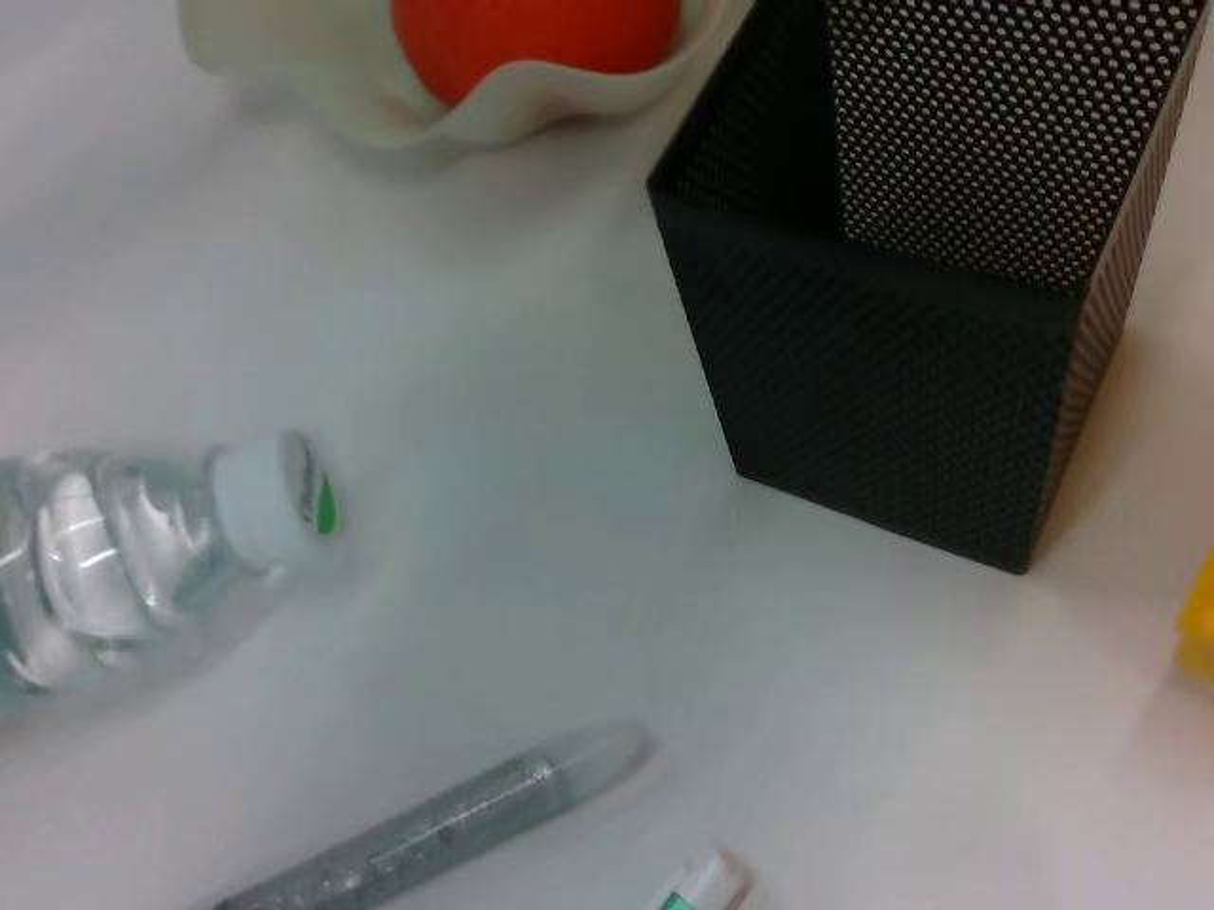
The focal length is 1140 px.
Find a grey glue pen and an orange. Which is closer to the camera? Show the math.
Grey glue pen: at (437, 837), depth ~ 24.8 cm
Orange: at (533, 33), depth ~ 31.0 cm
Comparison: 24.8 < 31.0
Closer: grey glue pen
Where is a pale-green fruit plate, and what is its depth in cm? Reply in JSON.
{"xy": [458, 118], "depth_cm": 30.0}
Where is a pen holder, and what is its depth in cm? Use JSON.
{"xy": [928, 361], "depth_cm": 19.3}
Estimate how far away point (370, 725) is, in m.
0.272
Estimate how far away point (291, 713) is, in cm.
27.8
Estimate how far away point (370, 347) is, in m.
0.325
